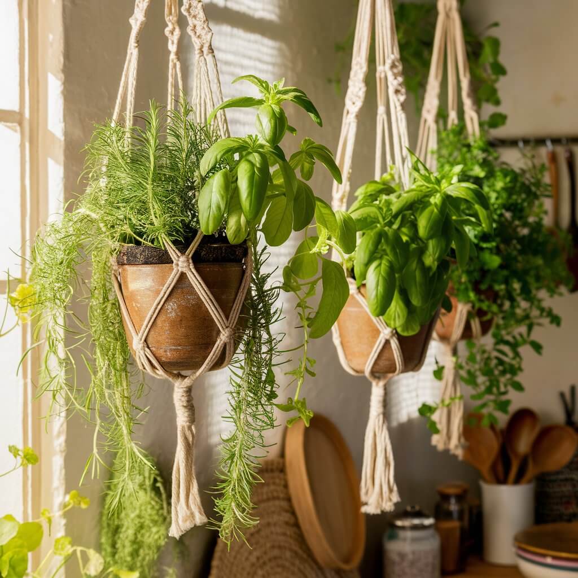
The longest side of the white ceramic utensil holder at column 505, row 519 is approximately 0.16 meters.
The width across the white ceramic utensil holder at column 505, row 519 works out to 0.10 meters.
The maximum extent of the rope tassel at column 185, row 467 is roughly 0.17 meters.
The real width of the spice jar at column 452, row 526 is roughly 0.06 meters.
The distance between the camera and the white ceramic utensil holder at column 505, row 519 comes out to 2.35 meters.
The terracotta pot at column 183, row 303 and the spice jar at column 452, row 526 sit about 1.18 meters from each other.
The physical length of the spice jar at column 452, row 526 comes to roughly 0.18 meters.
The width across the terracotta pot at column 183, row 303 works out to 0.15 meters.
